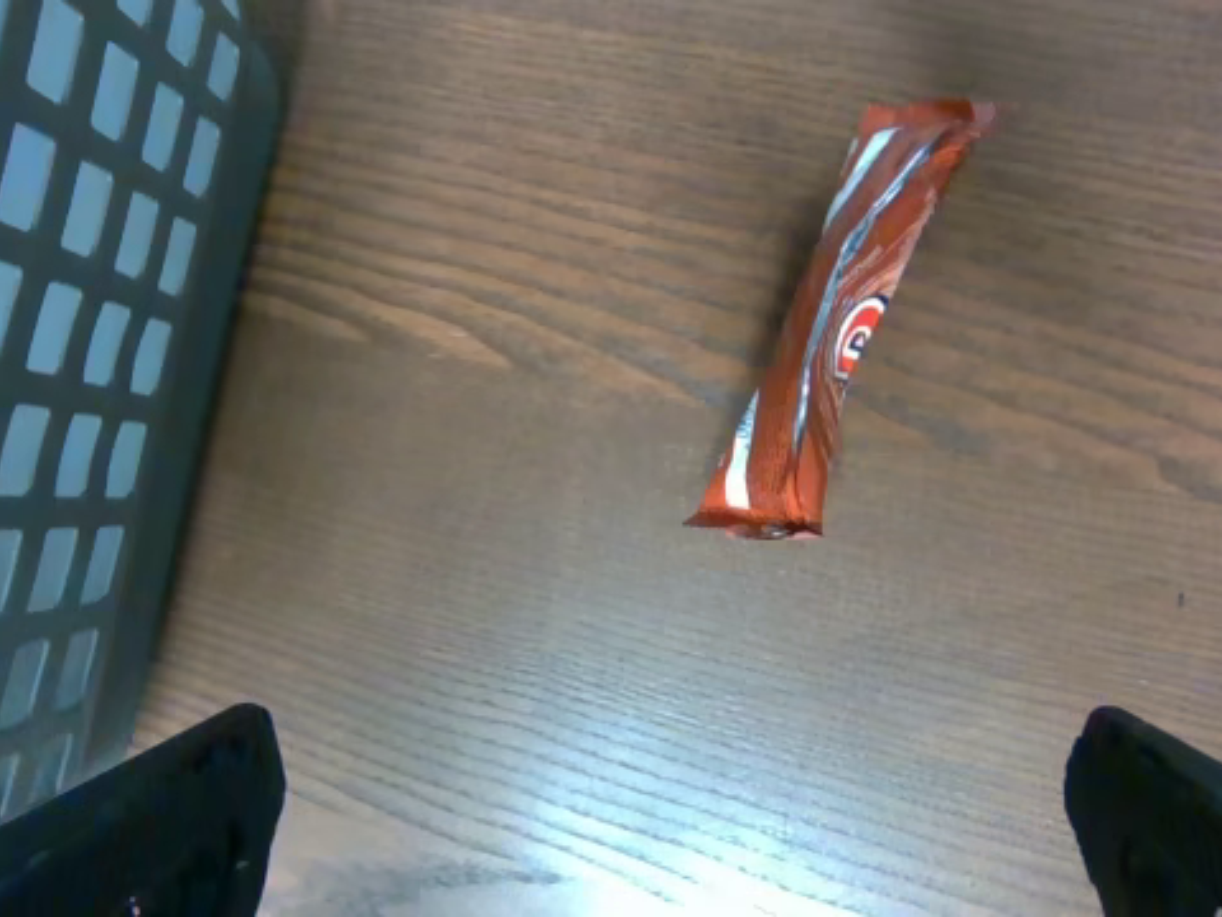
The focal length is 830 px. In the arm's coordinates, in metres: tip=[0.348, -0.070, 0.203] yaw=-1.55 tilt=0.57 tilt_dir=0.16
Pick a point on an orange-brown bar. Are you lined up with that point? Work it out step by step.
Orange-brown bar: pixel (762, 497)
Spot straight below the gripper: (717, 616)
Error right in the image: about 0.016 m
Error up in the image: about 0.042 m
Image right, in the arm's axes = (cos(yaw), sin(yaw)) = (cos(-1.55), sin(-1.55)) = (0.021, -1.000)
Image up, in the arm's axes = (-sin(yaw), cos(yaw)) = (1.000, 0.021)
Move = error right * image right + error up * image up = 0.016 * (0.021, -1.000) + 0.042 * (1.000, 0.021) = (0.042, -0.015) m
New position = tip + move = (0.348, -0.070) + (0.042, -0.015) = (0.390, -0.085) m
Distance to move = sqrt(0.042^2 + (-0.015)^2) = 0.045 m
Lined up (within 0.02 m)? 0.045 >= 0.02, so no
